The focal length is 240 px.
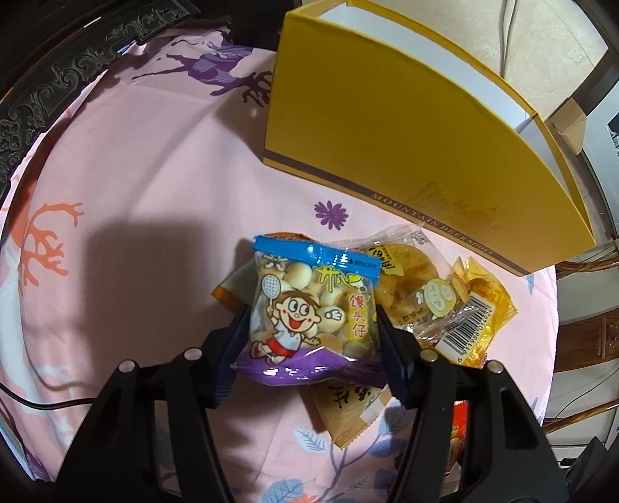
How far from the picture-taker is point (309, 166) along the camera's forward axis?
167 millimetres

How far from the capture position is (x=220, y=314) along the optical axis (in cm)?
13.5

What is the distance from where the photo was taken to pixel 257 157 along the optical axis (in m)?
0.18

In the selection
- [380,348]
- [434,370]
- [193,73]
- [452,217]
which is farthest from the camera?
[193,73]

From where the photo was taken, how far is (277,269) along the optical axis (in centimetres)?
11.0

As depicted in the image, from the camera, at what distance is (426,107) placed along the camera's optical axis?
9.6 cm

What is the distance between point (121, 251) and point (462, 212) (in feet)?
0.83

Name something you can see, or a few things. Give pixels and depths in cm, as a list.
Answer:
- yellow shoe box (408, 127): 11.2 cm

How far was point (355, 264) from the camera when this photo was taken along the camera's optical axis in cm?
12.1

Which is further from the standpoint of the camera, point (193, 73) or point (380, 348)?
point (193, 73)

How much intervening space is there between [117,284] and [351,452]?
0.638 ft

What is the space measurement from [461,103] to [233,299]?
0.17 m

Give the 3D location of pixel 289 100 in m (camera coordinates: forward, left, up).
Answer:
(0.118, 0.012, 0.087)

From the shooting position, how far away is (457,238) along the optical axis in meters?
0.19

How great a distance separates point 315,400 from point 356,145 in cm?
15.3

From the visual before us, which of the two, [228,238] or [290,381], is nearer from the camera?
[290,381]

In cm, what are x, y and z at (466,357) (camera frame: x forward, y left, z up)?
(12.6, -10.6, -7.2)

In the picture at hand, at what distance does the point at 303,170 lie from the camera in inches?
6.82
